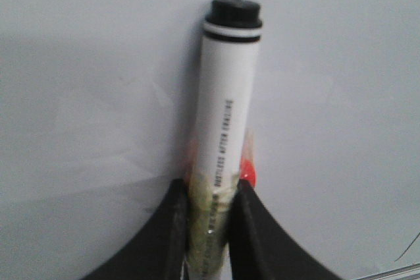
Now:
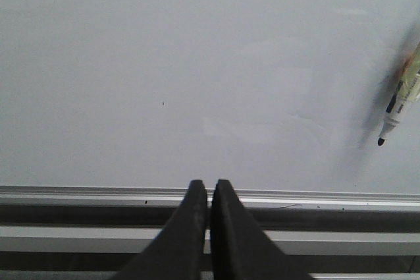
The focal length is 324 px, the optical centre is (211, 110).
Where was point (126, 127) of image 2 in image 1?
out of view
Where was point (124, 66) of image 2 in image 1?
out of view
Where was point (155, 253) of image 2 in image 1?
on the gripper
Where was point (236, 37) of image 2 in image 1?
out of view
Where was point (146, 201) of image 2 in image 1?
out of view
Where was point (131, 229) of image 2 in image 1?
out of view
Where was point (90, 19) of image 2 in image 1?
out of view
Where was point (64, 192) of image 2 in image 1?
out of view
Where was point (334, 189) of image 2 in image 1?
out of view
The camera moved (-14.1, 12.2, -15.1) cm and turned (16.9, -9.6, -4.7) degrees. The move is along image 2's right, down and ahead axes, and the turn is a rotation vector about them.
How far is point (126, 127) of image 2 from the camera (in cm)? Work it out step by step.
Same point in image 1: out of view, so can't triangulate
Depth ≈ 27.8 cm
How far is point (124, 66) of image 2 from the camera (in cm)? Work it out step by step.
Same point in image 1: out of view, so can't triangulate
Depth ≈ 25.9 cm
